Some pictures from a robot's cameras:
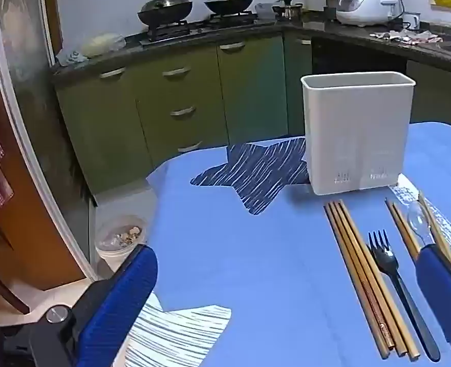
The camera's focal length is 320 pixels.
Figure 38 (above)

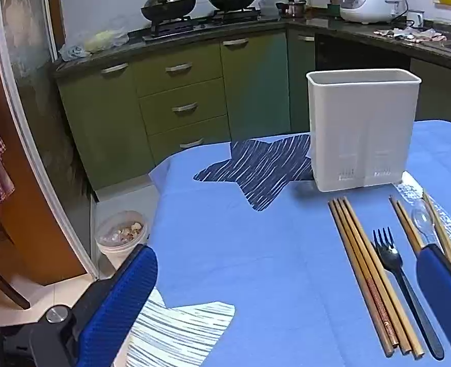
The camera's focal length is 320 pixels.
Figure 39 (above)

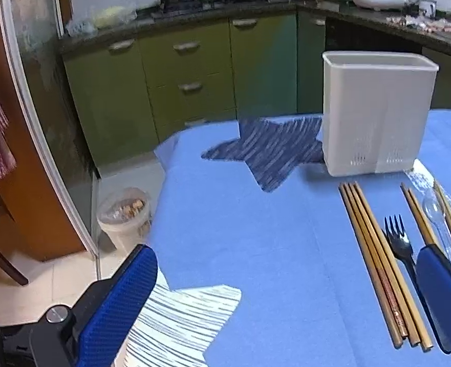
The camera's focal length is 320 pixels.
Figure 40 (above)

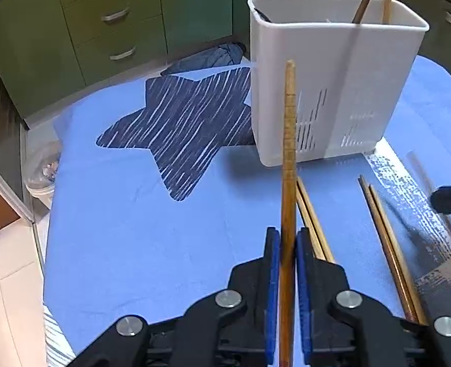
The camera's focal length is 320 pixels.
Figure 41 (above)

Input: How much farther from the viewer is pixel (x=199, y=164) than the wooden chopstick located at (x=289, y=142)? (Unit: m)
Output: 0.19
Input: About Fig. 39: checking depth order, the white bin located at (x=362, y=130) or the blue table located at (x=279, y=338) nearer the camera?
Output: blue table
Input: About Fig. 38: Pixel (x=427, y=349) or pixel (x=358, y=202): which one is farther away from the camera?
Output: pixel (x=358, y=202)
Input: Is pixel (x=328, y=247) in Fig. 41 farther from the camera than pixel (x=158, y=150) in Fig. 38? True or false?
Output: False
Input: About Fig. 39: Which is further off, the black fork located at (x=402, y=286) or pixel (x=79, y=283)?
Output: pixel (x=79, y=283)
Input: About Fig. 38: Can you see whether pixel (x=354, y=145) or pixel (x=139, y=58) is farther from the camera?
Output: pixel (x=139, y=58)
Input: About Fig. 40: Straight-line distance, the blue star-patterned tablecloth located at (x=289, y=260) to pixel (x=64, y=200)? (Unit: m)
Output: 1.05
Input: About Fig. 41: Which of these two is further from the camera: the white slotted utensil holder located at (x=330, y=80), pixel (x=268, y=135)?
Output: pixel (x=268, y=135)
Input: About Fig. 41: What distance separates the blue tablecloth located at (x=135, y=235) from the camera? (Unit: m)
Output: 0.28
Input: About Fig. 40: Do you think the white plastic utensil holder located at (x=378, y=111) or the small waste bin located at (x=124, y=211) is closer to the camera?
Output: white plastic utensil holder
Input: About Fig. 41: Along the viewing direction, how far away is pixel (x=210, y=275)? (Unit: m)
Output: 0.26
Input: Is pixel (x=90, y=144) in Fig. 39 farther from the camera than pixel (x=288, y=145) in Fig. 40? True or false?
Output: True
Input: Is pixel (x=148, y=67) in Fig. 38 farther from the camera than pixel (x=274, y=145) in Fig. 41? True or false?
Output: True
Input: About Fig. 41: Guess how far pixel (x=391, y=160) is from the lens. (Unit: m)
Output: 0.31
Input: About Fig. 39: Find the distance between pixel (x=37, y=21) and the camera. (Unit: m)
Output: 1.18
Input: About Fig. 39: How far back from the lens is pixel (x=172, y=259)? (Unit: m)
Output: 0.37
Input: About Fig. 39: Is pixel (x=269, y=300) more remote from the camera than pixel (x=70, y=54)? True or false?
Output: False
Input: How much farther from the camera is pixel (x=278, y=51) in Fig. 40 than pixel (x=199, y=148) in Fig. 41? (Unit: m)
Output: 1.32
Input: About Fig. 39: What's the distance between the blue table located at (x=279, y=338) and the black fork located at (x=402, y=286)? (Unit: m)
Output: 0.14
